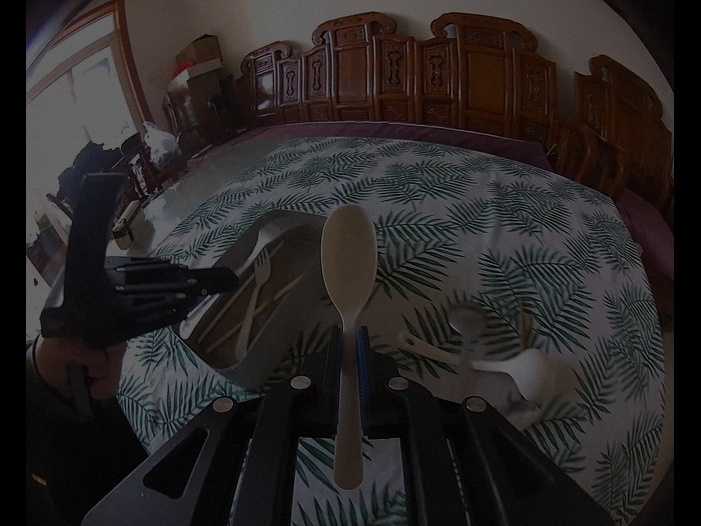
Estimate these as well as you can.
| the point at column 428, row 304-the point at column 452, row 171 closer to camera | the point at column 428, row 304 |
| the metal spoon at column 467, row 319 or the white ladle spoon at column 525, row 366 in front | the white ladle spoon |
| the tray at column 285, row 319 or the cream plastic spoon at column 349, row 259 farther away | the tray |
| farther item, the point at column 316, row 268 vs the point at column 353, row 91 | the point at column 353, row 91 |
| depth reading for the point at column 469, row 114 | 88.7 centimetres |
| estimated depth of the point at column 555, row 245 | 27.4 centimetres |
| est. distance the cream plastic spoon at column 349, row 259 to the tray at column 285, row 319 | 11.3 centimetres |
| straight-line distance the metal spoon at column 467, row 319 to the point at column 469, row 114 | 111.5 centimetres |
